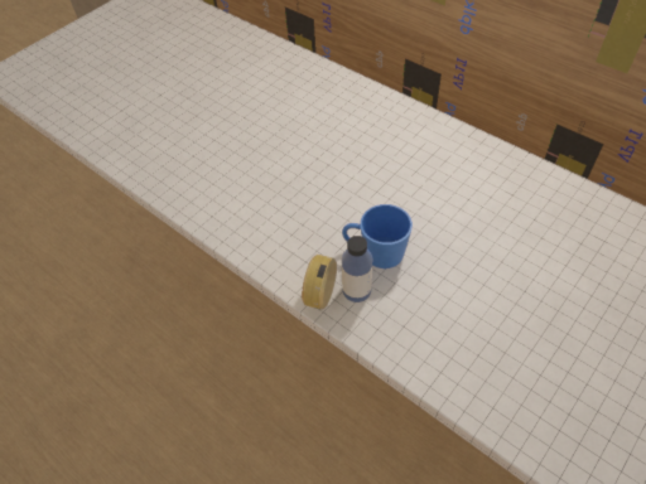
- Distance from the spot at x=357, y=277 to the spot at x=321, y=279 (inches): 2 inches
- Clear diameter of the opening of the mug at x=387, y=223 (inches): 3 inches
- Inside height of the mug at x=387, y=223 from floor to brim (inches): 3 inches
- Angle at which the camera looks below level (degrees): 53 degrees
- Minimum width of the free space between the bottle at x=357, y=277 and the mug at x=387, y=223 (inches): 1 inch
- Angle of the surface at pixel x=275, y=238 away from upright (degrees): 90 degrees
